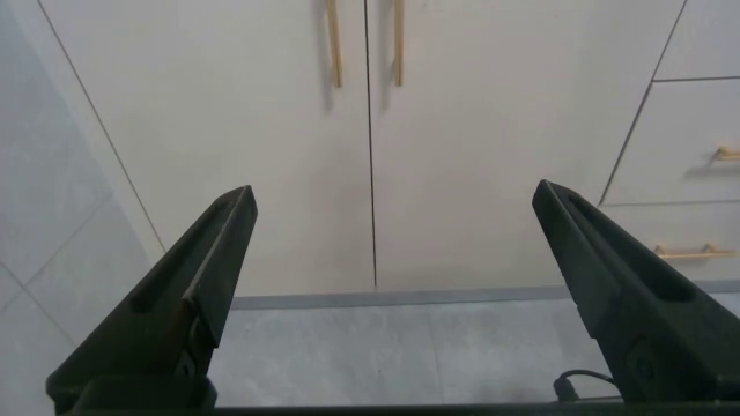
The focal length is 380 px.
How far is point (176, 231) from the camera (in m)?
0.697
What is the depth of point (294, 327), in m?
0.865
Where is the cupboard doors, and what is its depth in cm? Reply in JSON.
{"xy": [463, 140], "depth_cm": 58.9}
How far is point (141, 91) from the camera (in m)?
0.533
